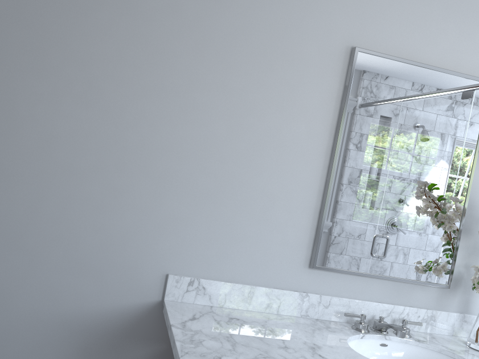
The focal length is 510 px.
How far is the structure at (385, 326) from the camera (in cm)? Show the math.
Opposite edges: (344, 315), (421, 325)
Actual span ≈ 34.3 cm
Span in the image = √((421 − 344)² + (325 − 315)²) = 78 px
Distance from the camera = focal length × actual span / span in the image = 510 × 34.3 / 78 = 224.3 cm
